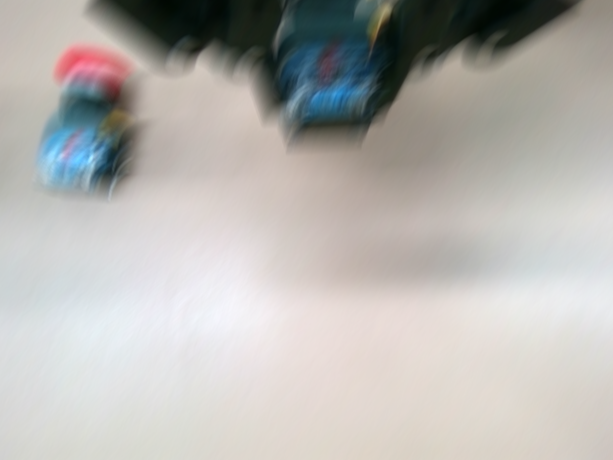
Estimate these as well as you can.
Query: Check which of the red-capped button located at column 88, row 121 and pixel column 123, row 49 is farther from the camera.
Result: pixel column 123, row 49
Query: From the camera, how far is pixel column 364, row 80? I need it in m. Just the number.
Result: 0.128
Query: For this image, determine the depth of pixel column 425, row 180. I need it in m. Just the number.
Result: 0.246
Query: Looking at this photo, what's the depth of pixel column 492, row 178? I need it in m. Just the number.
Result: 0.246
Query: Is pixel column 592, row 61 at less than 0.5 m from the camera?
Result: Yes.
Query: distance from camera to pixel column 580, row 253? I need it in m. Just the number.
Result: 0.238
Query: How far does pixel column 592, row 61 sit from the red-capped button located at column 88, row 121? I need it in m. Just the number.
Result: 0.338
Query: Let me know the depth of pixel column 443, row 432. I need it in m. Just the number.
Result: 0.221
